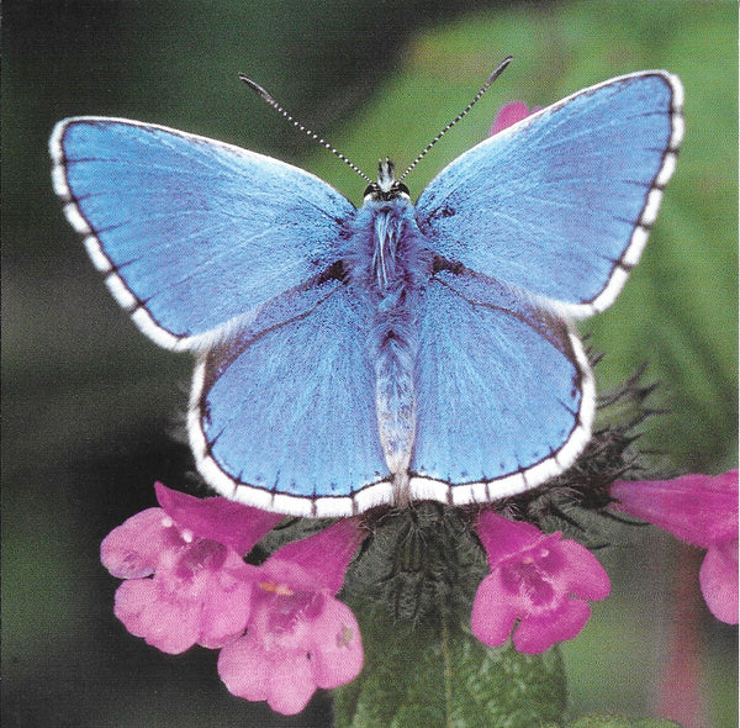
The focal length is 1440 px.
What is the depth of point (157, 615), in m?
0.076
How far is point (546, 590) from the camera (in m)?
0.075
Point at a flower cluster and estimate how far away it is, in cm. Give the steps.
Location: (308, 576)
Edges: (116, 606), (733, 532)
Size in the image = √((733 - 116)² + (606 - 532)²) = 621 px
Physical size ≈ 3.3 cm
Distance = focal length · physical size / size in the image = 1440 · 3.3 / 621 = 7.7 cm
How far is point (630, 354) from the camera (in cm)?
10.1
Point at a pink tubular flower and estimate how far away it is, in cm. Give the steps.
Location: (297, 624)
Edges: (268, 701), (347, 518)
Size in the image = √((347 - 268)² + (701 - 518)²) = 199 px
Physical size ≈ 1.0 cm
Distance = focal length · physical size / size in the image = 1440 · 1.0 / 199 = 7.2 cm
